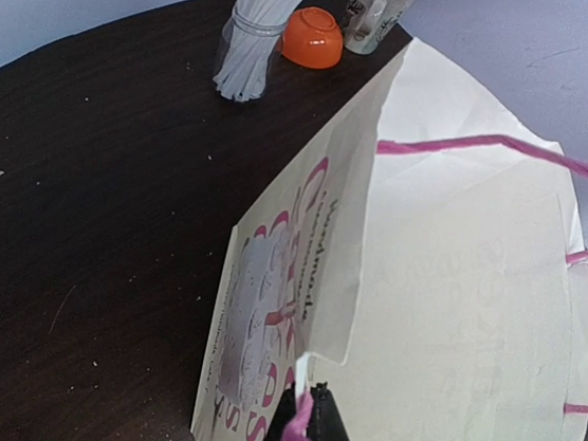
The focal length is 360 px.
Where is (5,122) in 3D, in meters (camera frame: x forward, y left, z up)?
(0.326, 0.353, 0.119)

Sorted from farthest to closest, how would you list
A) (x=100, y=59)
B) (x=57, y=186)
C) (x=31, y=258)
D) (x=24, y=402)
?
(x=100, y=59)
(x=57, y=186)
(x=31, y=258)
(x=24, y=402)

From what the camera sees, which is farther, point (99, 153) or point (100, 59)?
point (100, 59)

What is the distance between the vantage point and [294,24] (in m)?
0.469

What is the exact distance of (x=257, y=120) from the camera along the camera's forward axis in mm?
435

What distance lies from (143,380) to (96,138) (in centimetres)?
26.6

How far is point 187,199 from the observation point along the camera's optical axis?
368 mm

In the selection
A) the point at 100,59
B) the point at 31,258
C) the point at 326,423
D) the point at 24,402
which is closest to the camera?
the point at 326,423

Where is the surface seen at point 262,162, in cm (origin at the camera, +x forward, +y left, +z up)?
(41.4, 3.7, 6.8)

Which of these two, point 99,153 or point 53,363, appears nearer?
point 53,363

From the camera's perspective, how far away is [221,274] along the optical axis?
349mm

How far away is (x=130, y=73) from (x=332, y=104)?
28.2 cm

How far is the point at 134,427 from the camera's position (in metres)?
0.266

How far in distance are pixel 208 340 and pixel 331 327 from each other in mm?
257

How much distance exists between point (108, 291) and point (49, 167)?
0.517ft

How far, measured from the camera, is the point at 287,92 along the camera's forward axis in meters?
0.469

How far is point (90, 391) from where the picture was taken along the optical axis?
26.6 centimetres

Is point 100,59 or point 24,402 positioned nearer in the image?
point 24,402

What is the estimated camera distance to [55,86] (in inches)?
14.31

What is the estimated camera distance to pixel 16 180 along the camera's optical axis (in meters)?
0.309

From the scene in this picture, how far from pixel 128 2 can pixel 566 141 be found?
80.7 cm

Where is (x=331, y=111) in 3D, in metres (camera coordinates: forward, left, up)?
(0.480, -0.052, 0.152)

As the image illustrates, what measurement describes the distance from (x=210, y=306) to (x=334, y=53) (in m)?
0.400
